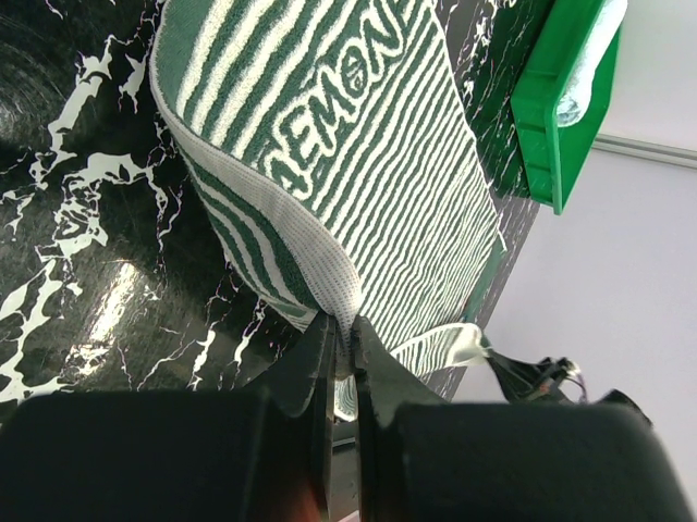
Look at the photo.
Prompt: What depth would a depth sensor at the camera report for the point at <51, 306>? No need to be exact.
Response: About 0.19m.

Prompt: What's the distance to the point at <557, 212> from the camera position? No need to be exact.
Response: Roughly 0.79m from the viewpoint.

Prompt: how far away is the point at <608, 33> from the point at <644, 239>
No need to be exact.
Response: Roughly 0.52m.

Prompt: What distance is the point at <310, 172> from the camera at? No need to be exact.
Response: I'd say 0.28m.

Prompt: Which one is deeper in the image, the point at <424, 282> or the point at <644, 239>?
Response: I'd go with the point at <644, 239>.

